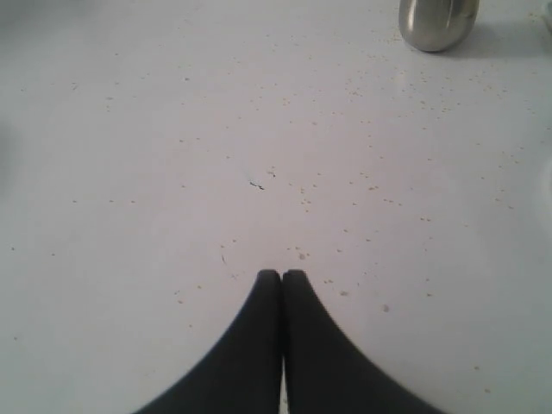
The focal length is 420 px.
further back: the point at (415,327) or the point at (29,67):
The point at (29,67).
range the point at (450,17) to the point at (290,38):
17.2 centimeters.
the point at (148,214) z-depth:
31.5 centimeters.
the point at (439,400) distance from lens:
21.1 centimeters.
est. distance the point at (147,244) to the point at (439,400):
20.0 centimeters.
